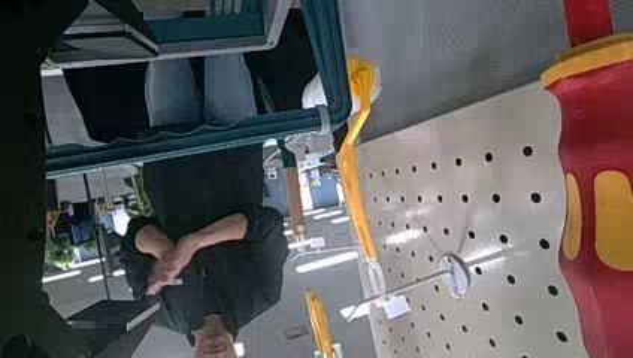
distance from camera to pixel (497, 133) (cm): 21.3
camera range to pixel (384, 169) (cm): 35.6
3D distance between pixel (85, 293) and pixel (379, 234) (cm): 573.8
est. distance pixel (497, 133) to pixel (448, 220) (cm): 8.7
